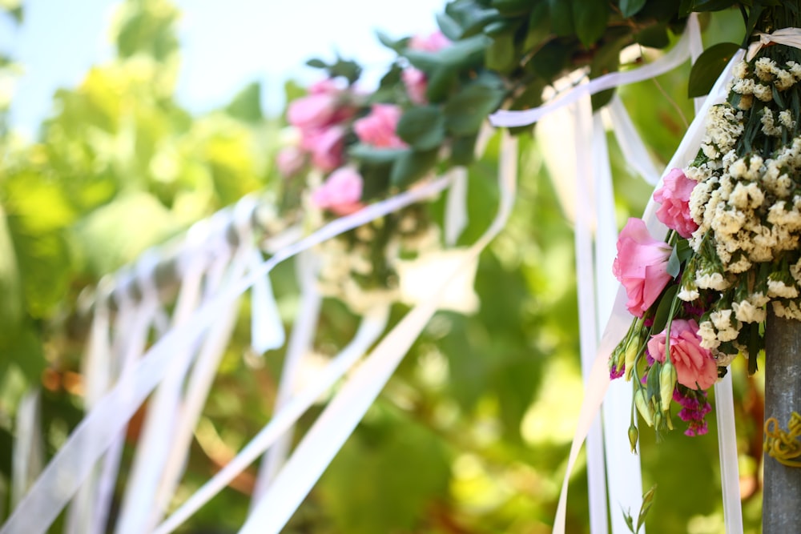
The camera is separated from the green leaf located at (x=452, y=54) by 36 in.
The camera is separated from the flower bud located at (x=666, y=384) by 25 in.
The camera is separated from the ribbon streamer located at (x=598, y=86) by 32 in.
The camera is separated from the pink flower located at (x=641, y=266) by 26 in.
The camera is separated from the flower cluster located at (x=358, y=170) by 45 in.
The camera is separated from the white ribbon located at (x=291, y=363) by 50 in.
Comparing the spot at (x=659, y=22) with the spot at (x=247, y=214), the object at greater depth is the spot at (x=247, y=214).
The spot at (x=349, y=129) lies at roughly 47 in from the camera.
